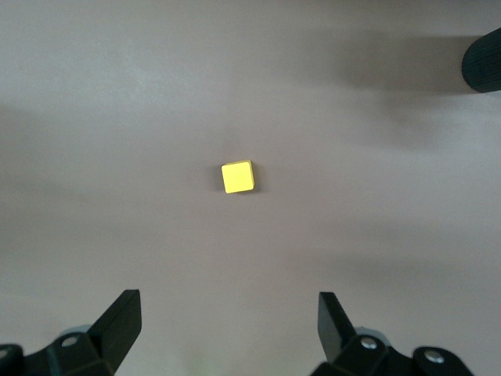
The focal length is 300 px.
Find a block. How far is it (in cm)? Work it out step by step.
Location: (237, 172)
Endpoints: (235, 162), (240, 191)
Span in pixels = sqrt((240 - 235)^2 + (191 - 162)^2) = 29 px
Actual span ≈ 5.1 cm
Depth = focal length * actual span / span in pixels = 300 * 5.1 / 29 = 52.8 cm
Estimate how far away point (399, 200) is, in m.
0.573
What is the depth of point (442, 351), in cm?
9.7
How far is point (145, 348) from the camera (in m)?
0.659
